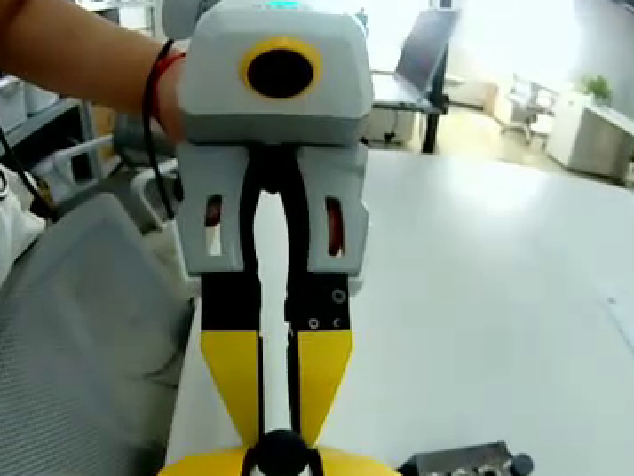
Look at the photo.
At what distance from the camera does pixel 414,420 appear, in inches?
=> Roughly 11.8 inches.
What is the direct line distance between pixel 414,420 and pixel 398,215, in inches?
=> ~13.7 inches
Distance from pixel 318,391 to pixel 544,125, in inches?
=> About 176.5 inches, straight-line.
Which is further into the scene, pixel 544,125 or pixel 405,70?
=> That's pixel 544,125.
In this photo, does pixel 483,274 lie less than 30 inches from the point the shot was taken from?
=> yep
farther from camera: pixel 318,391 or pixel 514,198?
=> That's pixel 514,198.
